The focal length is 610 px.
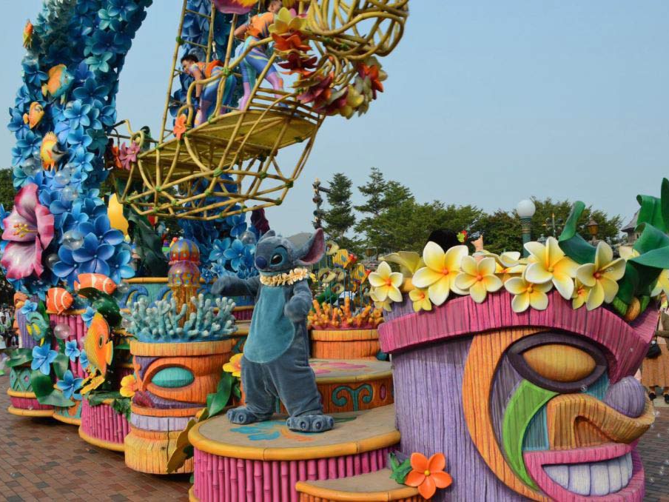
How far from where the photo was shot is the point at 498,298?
11.0 feet

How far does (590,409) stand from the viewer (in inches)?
131

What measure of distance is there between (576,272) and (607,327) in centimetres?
38

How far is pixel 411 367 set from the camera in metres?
3.79

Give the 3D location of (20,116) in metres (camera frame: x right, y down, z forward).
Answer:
(-4.20, -1.80, 8.14)

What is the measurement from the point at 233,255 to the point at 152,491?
4.12m

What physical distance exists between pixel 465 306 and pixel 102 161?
5.50 metres

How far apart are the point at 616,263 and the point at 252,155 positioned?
4405 millimetres

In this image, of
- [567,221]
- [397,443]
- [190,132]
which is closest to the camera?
[567,221]

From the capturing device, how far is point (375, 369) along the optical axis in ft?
18.1

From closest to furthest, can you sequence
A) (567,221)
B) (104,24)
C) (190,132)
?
(567,221) → (190,132) → (104,24)

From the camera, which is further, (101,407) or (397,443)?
(101,407)

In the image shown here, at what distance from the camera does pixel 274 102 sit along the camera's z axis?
5.23 meters

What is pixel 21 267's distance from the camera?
296 inches

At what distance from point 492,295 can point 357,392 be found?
6.51ft

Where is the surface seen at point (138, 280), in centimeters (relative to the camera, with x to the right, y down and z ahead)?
(-215, 33, 670)

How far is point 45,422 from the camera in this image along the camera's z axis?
26.3ft

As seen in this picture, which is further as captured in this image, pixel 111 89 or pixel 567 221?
pixel 111 89

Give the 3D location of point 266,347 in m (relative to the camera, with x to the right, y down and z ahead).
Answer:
(-0.49, 0.69, 4.33)

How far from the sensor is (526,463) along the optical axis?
3310 millimetres

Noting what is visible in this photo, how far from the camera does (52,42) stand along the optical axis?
7.70m

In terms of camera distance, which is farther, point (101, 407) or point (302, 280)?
point (101, 407)

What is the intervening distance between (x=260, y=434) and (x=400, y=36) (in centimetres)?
304
